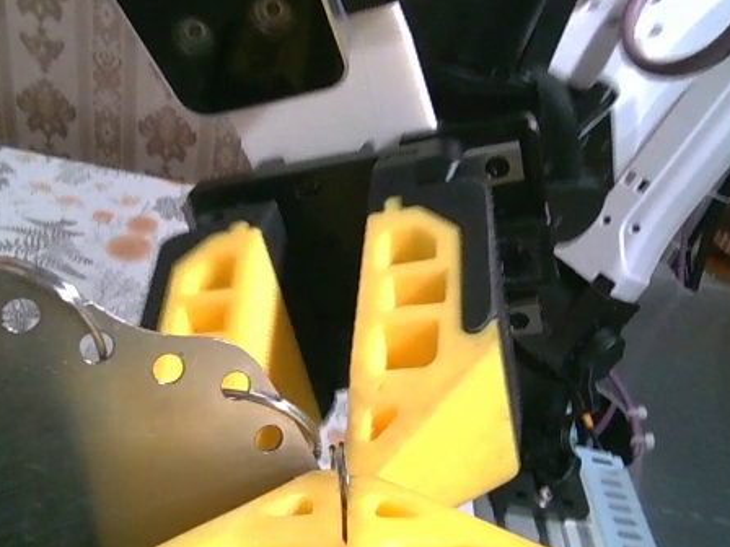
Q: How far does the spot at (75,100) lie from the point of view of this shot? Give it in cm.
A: 70 cm
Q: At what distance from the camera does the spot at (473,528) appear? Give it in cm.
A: 7 cm
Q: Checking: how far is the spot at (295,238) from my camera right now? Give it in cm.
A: 16 cm
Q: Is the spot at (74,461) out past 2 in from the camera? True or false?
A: true
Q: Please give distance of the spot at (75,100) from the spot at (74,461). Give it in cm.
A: 71 cm
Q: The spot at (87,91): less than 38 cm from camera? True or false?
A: false
